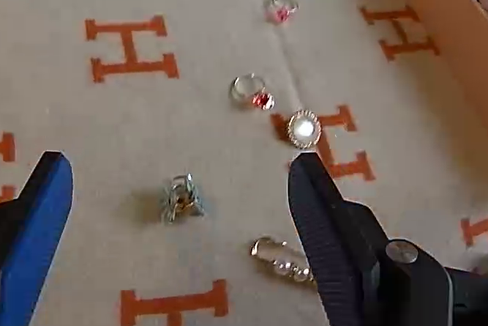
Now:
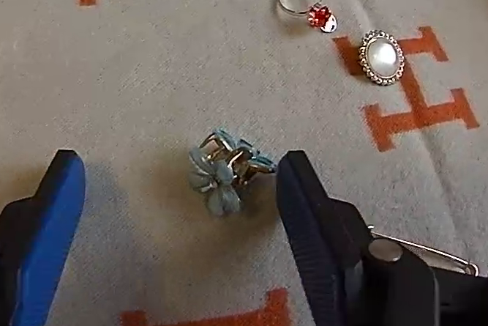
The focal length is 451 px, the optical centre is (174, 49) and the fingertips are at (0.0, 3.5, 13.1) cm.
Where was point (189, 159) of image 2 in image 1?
[164, 195]
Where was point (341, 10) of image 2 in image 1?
[278, 93]
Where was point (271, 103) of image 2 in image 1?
[221, 159]
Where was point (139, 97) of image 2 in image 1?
[133, 151]
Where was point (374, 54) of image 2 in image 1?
[297, 128]
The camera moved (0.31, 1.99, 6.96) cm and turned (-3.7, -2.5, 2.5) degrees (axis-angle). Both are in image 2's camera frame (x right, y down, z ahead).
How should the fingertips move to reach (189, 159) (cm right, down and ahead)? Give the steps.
Match in image 1: (164, 195)
Lens distortion: small
Corrected for the turn = (164, 195) rotated by (3.7, 2.5, -2.5) degrees = (189, 163)
Disparity in y = 163 − 159 = 4 px, too small to triangulate
Estimated depth ≈ 13.0 cm
Right of the camera = (x − centre x) × depth ÷ focal length = (189 − 174) × 13.0 ÷ 451 = 0.4 cm
Down from the camera = (y − centre y) × depth ÷ focal length = (159 − 49) × 13.0 ÷ 451 = 3.2 cm
Offset = (right, down, depth) − fingertips = (0.4, 3.2, 13.0) − (0.0, 3.5, 13.1) = (0.4, -0.3, -0.1) cm
Would closing now pinch that exact spot? yes
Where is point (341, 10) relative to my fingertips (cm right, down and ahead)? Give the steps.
Match in image 1: (278, 93)
Lens distortion: small
Corrected for the turn = (278, 93) rotated by (3.7, 2.5, -2.5) degrees = (300, 59)
Disparity in y = 59 − 10 = 49 px
Pixels from centre = 59 − 49 = 10 px
Depth = (focal length × move down − pixels from centre × move ahead) ÷ disparity = (451 × 1.99 − 10 × 6.96) ÷ 49 = (897.49 − 69.6) ÷ 49 = 827.89 ÷ 49 = 16.9 cm
Right of the camera ≈ 6.6 cm
Down from the camera ≈ -1.5 cm
Offset = (right, down, depth) − fingertips = (6.6, -1.5, 16.9) − (0.0, 3.5, 13.1) = (6.6, -5.0, 3.8) cm
Would closing now pinch that exact spot? no
